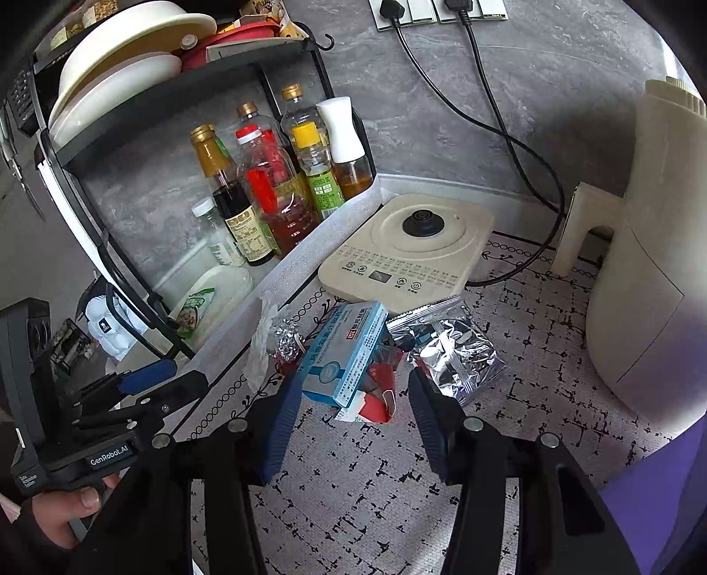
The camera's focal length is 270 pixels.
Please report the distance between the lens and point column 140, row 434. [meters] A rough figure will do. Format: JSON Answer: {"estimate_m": 0.09}
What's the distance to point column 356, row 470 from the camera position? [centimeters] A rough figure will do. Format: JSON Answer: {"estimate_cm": 20}
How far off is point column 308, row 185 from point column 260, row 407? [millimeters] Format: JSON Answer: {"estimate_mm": 370}
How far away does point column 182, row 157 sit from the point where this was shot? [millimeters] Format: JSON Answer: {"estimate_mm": 352}
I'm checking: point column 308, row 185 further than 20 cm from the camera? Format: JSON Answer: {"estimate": true}
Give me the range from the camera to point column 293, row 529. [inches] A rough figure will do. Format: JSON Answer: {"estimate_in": 7}
